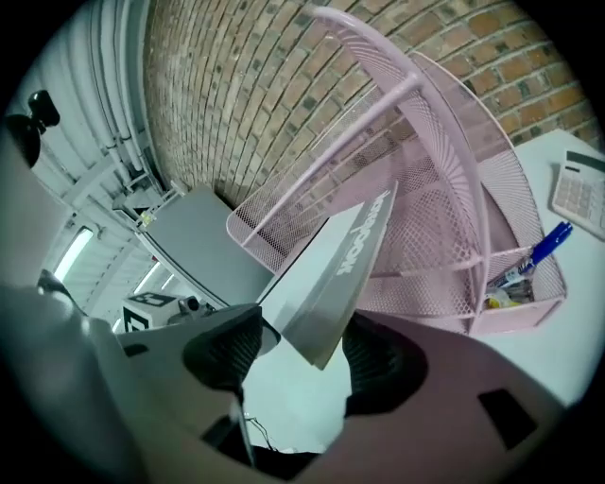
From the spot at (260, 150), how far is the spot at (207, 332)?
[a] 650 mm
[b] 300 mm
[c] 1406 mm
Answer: a
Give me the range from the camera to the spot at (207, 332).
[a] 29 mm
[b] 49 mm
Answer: b
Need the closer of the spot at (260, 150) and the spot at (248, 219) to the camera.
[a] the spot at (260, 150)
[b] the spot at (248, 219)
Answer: b
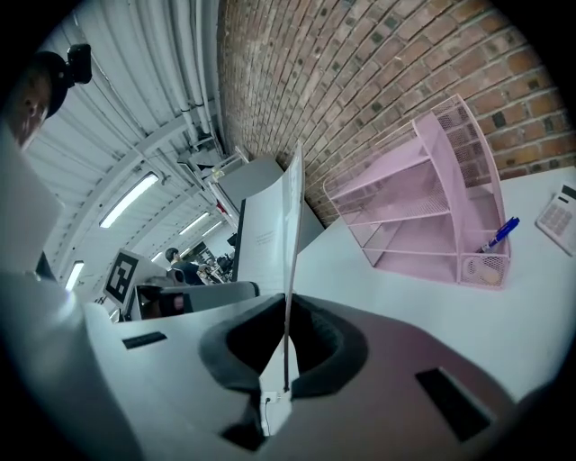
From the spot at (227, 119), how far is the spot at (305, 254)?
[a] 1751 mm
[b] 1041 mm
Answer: a
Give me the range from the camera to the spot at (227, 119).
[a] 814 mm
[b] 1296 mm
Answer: b
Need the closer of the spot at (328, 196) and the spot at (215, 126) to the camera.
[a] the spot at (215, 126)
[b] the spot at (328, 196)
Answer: b
